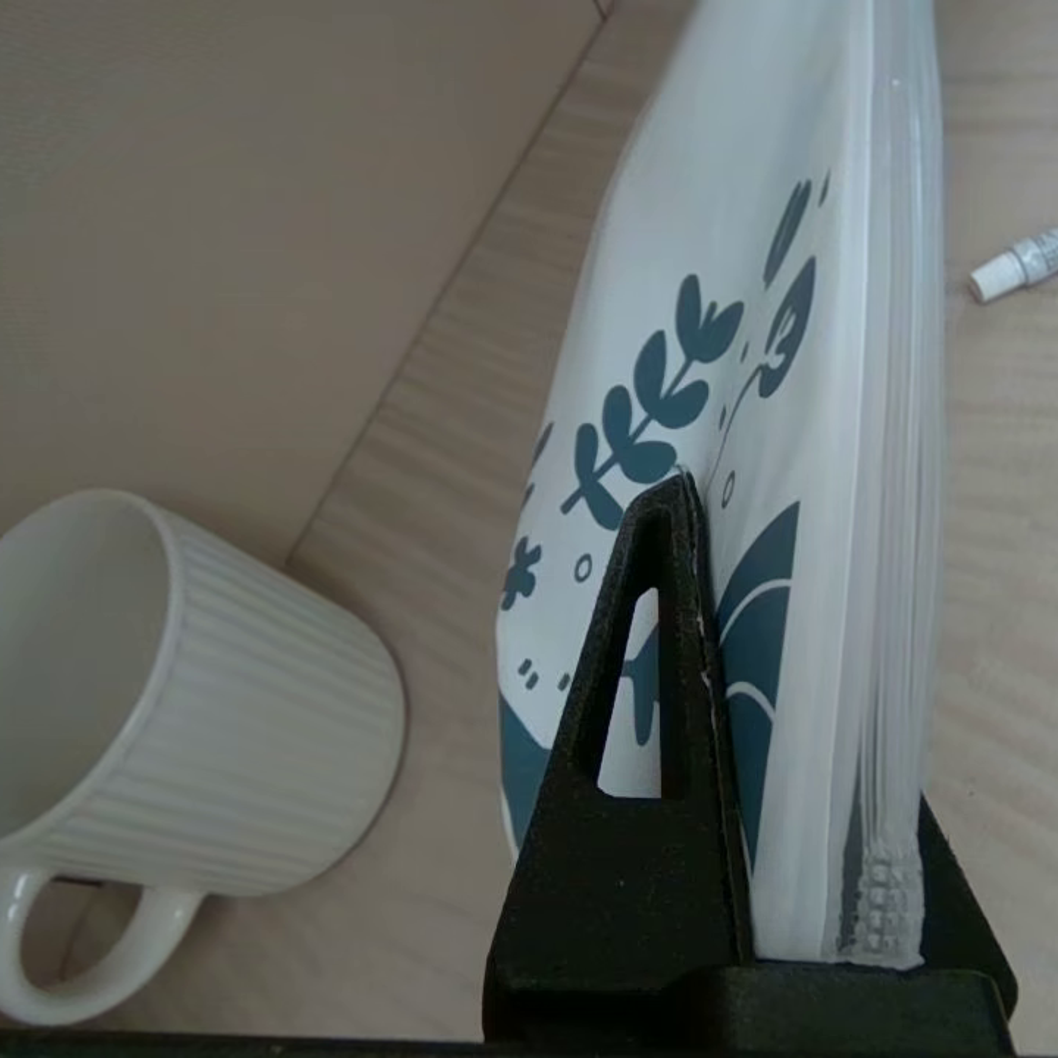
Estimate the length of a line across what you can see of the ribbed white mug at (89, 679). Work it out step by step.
True size: about 11.8 cm
Edge pixels: (0, 540), (229, 895)
Apparent size = sqrt((229 - 0)^2 + (895 - 540)^2) = 422 px
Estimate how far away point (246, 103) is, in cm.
29.7
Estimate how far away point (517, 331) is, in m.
0.35
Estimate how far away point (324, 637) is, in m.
0.27
